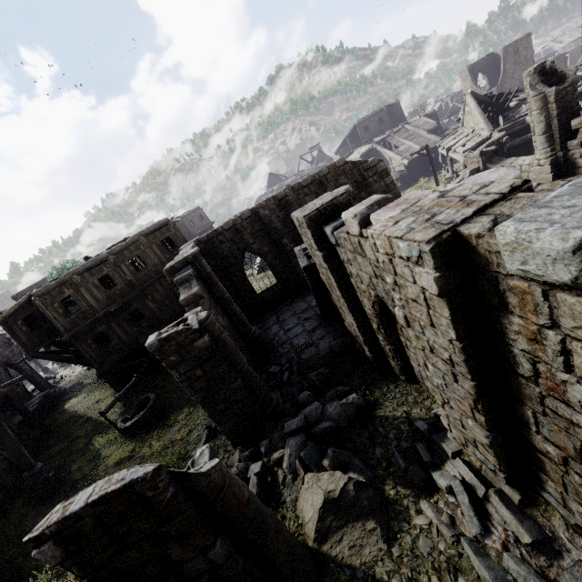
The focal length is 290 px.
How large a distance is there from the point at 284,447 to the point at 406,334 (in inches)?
167

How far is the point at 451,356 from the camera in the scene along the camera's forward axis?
3760 millimetres

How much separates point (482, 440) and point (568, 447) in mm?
1162

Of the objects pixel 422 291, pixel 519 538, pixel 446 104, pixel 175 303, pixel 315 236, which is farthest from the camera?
pixel 446 104

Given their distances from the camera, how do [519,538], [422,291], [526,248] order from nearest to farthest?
[526,248], [422,291], [519,538]

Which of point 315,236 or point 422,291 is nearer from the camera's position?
point 422,291

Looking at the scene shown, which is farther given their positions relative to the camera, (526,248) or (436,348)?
(436,348)

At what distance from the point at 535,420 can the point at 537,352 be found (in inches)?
50.2

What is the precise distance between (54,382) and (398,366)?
116 feet

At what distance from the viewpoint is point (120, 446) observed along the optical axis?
1302cm

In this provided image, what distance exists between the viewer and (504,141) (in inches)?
838

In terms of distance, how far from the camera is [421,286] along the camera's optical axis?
3.49m

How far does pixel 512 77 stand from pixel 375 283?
52.2 meters

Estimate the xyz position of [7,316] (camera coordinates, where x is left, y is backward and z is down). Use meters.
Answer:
(16.87, -17.33, 1.49)

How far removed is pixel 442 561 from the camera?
4.37 meters

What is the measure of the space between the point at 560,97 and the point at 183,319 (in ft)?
63.3

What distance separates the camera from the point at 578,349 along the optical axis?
7.83ft

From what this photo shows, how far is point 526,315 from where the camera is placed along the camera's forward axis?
8.87ft

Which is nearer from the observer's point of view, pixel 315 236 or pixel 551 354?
pixel 551 354

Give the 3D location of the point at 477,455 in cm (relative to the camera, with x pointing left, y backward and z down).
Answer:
(-315, -490, 276)

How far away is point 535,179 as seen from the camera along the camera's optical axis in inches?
625

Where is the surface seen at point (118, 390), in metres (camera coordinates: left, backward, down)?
(10.80, -18.23, 6.24)

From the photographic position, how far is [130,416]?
48.5 feet
